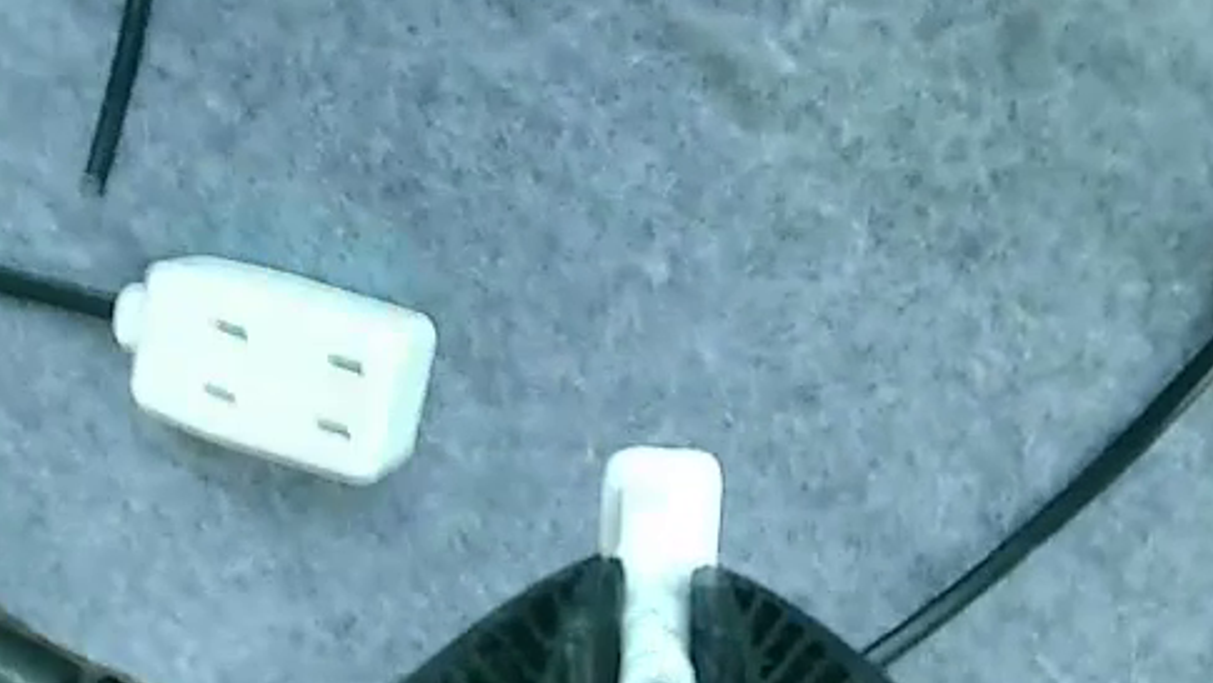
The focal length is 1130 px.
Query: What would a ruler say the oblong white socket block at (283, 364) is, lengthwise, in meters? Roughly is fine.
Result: Maybe 0.06 meters.
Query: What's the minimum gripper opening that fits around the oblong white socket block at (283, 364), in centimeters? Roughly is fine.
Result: Around 3 centimeters across.
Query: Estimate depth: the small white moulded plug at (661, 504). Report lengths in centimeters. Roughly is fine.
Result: Depth: 14 centimeters.
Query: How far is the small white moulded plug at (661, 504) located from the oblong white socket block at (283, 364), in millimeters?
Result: I get 96 millimeters.
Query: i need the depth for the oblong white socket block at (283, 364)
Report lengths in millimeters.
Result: That's 201 millimeters.
